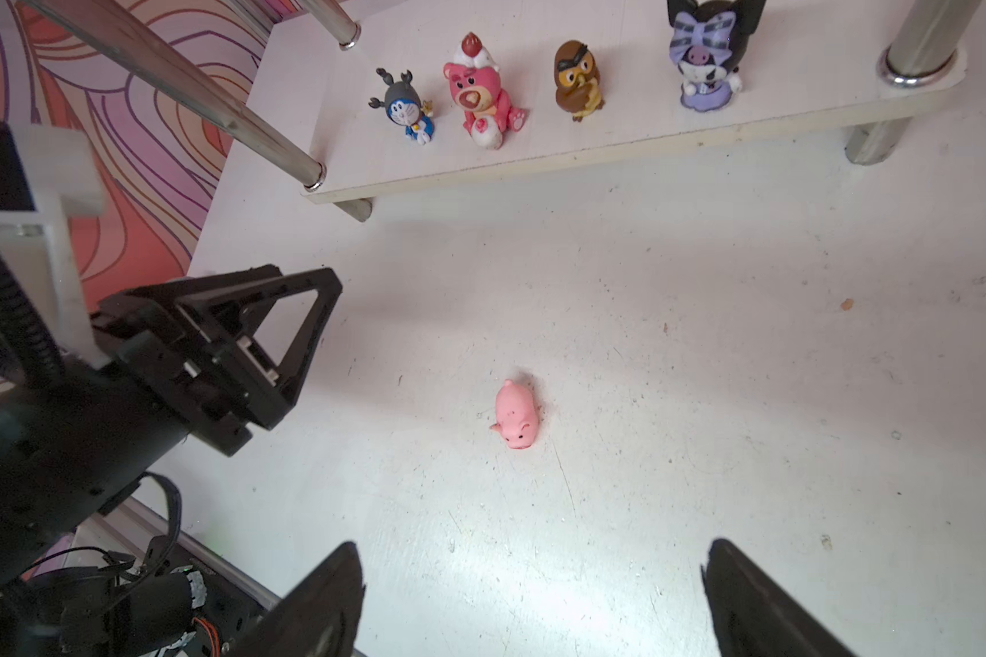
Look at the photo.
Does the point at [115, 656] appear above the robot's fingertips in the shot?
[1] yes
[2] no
2
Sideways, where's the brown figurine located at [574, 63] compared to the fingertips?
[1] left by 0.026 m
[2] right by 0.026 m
2
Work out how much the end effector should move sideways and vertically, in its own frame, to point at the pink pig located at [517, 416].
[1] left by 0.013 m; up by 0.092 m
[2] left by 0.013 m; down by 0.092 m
2
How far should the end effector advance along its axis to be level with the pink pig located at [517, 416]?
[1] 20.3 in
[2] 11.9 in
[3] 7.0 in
3
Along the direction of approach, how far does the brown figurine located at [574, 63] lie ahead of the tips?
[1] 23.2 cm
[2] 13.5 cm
1
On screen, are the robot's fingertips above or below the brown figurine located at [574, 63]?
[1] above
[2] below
2
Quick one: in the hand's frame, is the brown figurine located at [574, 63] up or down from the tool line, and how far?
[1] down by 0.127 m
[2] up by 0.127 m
2
